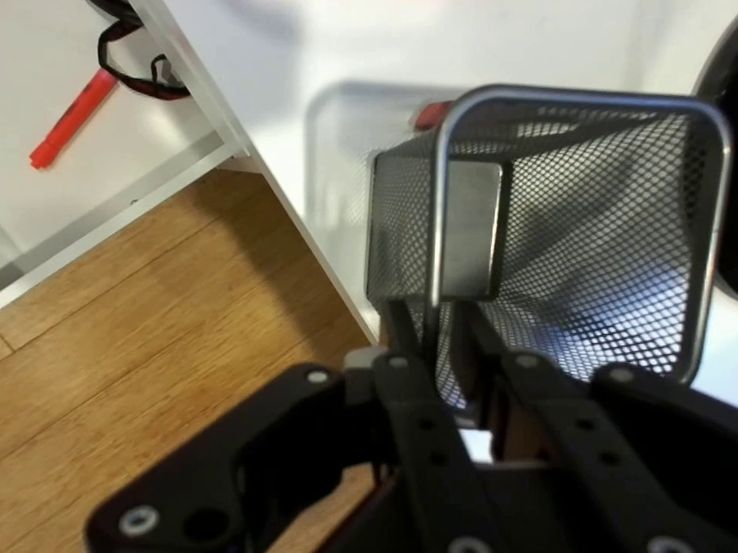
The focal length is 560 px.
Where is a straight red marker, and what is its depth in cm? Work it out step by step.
Pixel: (99, 87)
Edge pixels: (34, 167), (110, 74)
Apparent size = sqrt((110 - 34)^2 + (167 - 74)^2) = 120 px
Physical size: about 12.2 cm
Distance from the camera = focal length * physical size / apparent size = 560 * 12.2 / 120 = 56.9 cm
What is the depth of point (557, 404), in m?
0.104
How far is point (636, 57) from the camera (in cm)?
29.4
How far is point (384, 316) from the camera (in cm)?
15.6
